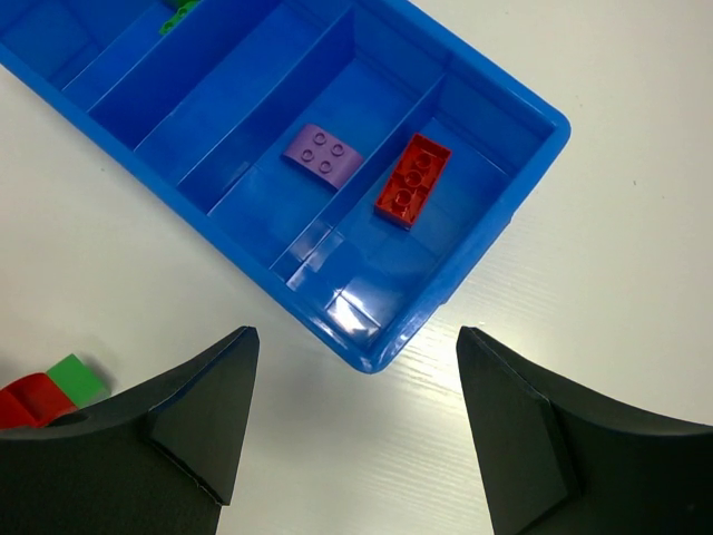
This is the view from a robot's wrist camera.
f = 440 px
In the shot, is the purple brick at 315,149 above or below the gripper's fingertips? Above.
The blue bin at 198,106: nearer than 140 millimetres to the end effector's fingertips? No.
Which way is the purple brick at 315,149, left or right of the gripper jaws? Left.
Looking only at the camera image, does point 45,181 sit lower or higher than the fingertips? Higher.
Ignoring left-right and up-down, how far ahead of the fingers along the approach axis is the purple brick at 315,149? 200 millimetres.
